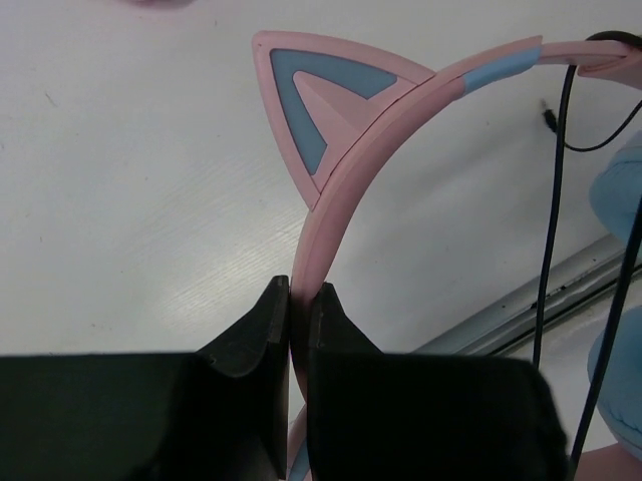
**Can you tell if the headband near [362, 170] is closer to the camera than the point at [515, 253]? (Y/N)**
Y

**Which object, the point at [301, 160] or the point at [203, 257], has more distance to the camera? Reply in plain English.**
The point at [203, 257] is more distant.

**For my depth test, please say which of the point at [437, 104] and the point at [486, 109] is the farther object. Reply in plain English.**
The point at [486, 109] is the farther one.

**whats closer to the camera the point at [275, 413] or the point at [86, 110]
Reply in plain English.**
The point at [275, 413] is closer to the camera.

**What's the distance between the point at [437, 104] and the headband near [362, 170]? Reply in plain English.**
That's roughly 1.1 inches.

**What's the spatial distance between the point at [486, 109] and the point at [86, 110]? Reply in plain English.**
~14.4 inches

